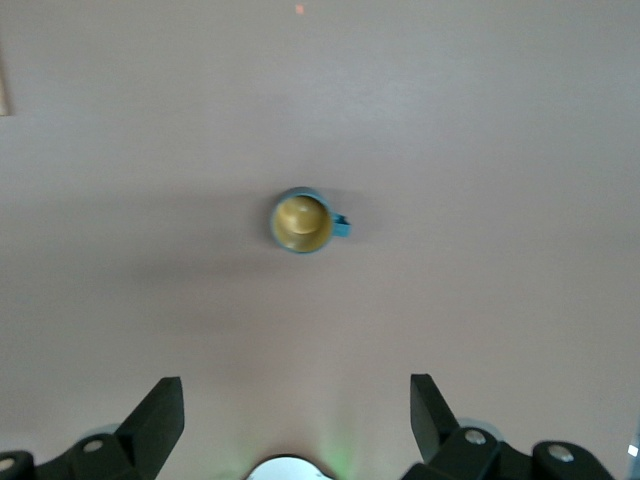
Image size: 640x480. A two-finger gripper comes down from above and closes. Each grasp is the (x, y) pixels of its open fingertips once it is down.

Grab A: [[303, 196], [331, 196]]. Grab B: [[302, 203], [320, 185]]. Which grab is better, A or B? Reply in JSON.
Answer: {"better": "B", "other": "slips"}

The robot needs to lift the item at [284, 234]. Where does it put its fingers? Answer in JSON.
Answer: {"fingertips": [[309, 207], [325, 185]]}

